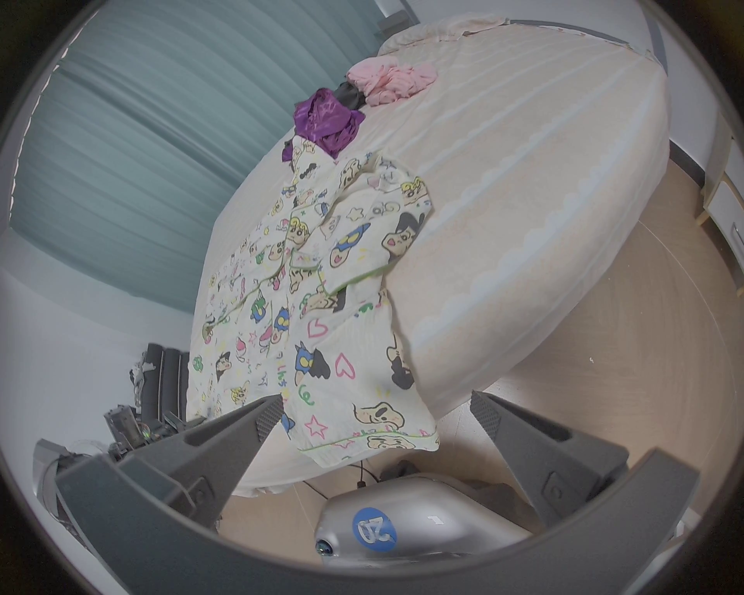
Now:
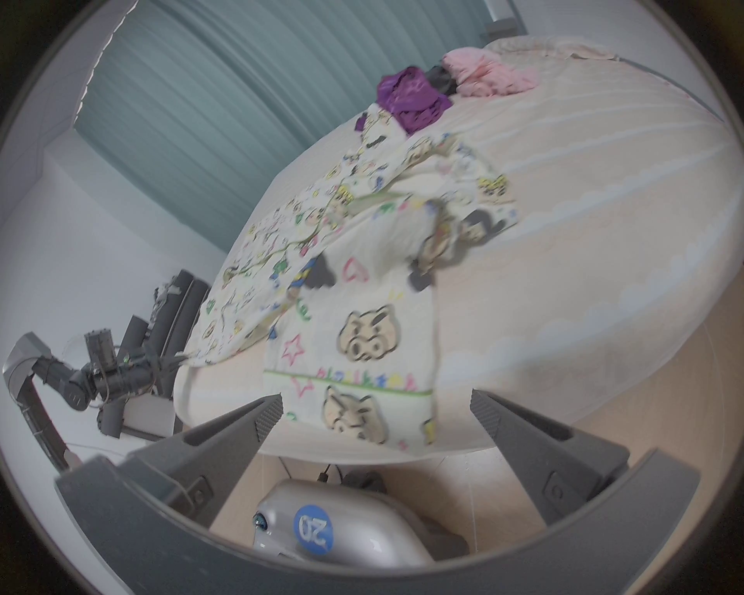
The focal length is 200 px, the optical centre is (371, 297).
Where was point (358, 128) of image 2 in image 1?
[285, 159]
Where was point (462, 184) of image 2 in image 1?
[390, 194]
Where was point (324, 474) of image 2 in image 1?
[361, 482]
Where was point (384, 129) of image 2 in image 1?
[311, 157]
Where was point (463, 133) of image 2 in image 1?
[382, 149]
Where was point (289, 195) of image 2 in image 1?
[239, 238]
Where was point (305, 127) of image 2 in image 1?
[231, 166]
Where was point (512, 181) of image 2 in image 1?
[427, 181]
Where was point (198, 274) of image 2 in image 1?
[165, 343]
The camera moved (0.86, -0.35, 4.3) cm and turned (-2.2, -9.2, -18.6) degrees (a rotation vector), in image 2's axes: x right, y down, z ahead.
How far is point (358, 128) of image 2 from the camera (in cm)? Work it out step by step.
Match in image 1: (285, 159)
Lens distortion: too large to triangulate
Depth ~ 45.0 cm
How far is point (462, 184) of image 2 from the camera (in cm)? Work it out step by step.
Match in image 1: (390, 194)
Lens distortion: too large to triangulate
Depth ~ 16.0 cm
